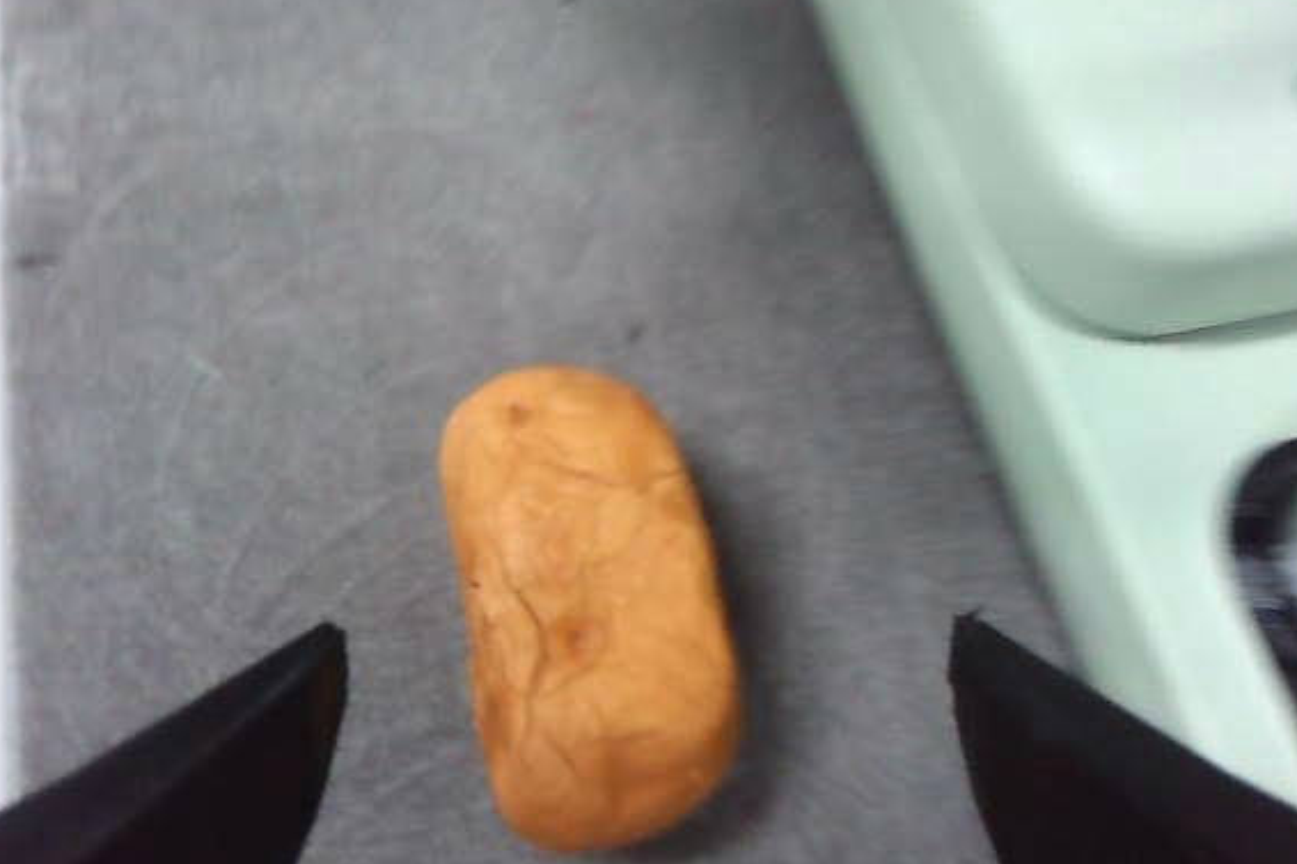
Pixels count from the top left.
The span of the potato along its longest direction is 0.090 m.
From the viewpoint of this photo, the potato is 0.182 m away.
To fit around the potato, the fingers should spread 0.046 m.
